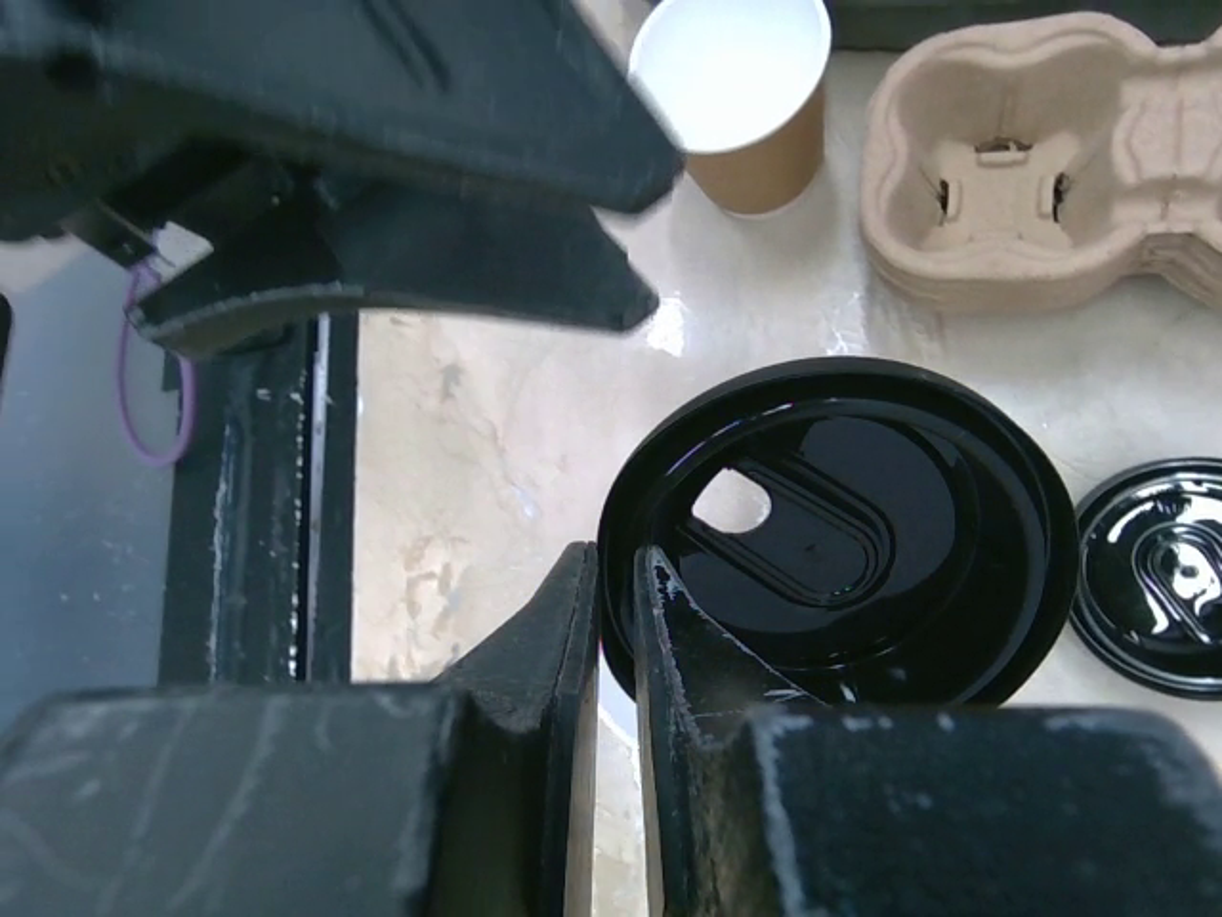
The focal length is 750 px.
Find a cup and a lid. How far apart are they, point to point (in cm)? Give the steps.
Cup: pixel (728, 71), depth ≈ 31.8 cm
Lid: pixel (1148, 610), depth ≈ 28.6 cm
Offset across the image ≈ 27.4 cm
Depth offset = 31.8 - 28.6 = 3.2 cm
Straight-line distance = √(offset across the image² + depth offset²) = √(27.4² + 3.2²) = 27.6 cm
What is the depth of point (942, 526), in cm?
16.1
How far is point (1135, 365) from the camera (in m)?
0.322
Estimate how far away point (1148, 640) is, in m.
0.284
